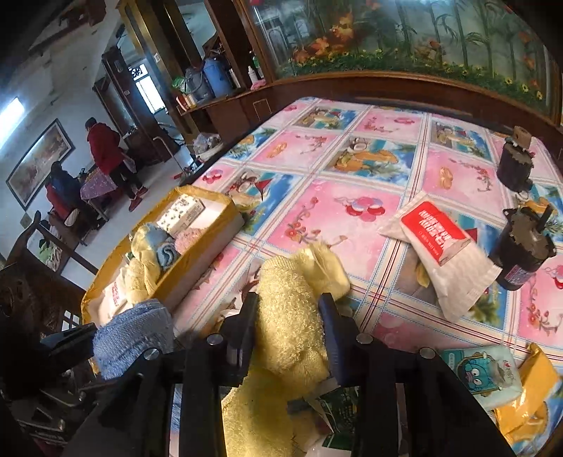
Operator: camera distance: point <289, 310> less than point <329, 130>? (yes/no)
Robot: yes
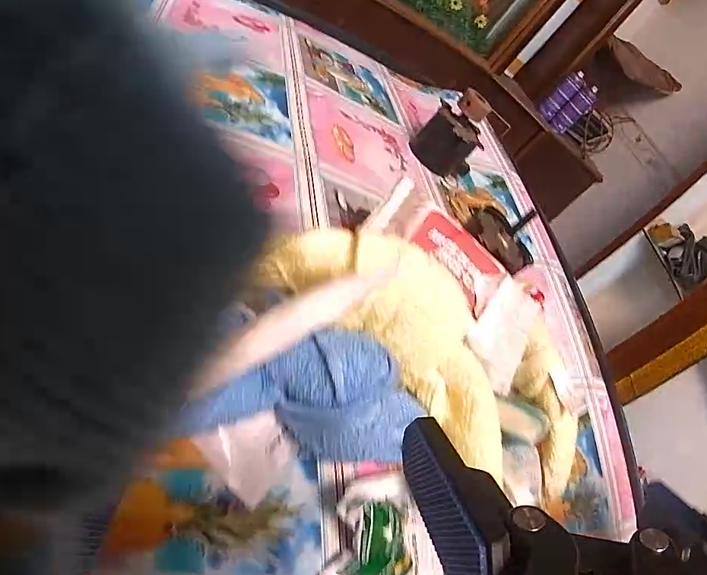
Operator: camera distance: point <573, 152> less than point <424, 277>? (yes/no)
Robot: no
